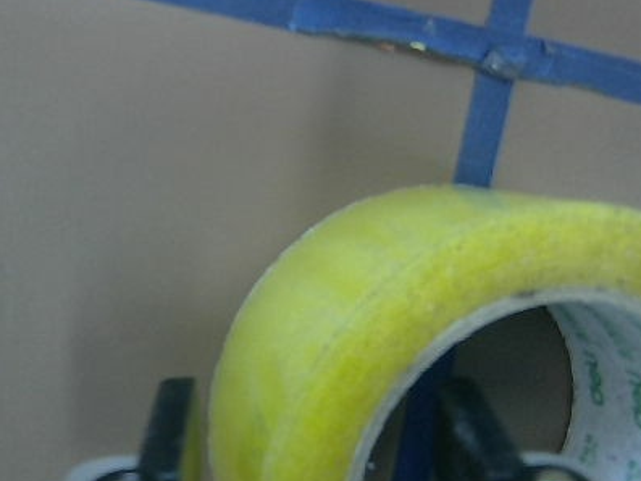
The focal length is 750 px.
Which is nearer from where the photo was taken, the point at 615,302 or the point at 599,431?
the point at 615,302

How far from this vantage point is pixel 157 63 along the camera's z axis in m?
0.155

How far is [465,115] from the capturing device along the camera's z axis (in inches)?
6.95

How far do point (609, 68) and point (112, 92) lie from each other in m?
0.118

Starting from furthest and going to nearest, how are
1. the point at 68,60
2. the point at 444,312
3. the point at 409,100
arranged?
1. the point at 409,100
2. the point at 68,60
3. the point at 444,312

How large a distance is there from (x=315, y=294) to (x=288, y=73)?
0.053 m

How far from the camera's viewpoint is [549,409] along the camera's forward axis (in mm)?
189

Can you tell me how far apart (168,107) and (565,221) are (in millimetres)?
81

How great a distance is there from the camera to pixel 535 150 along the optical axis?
0.597 ft

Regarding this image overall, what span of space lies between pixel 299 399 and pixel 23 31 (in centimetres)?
9.2

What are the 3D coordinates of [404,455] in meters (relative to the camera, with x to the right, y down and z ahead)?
(0.020, 0.051, 0.178)

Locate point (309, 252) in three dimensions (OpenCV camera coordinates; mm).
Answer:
(-2, 3, 155)

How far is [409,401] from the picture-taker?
0.177 meters

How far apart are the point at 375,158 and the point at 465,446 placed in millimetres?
69

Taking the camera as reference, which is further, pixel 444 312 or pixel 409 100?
pixel 409 100

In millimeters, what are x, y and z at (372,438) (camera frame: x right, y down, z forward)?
(8, 32, 123)

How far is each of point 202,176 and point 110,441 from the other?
60 mm

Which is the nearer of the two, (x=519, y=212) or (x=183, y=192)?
(x=519, y=212)

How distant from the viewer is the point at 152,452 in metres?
0.118

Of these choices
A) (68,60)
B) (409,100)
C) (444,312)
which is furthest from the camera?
(409,100)

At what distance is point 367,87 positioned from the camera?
16.9cm

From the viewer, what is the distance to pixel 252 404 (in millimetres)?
134

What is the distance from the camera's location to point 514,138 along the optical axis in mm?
180
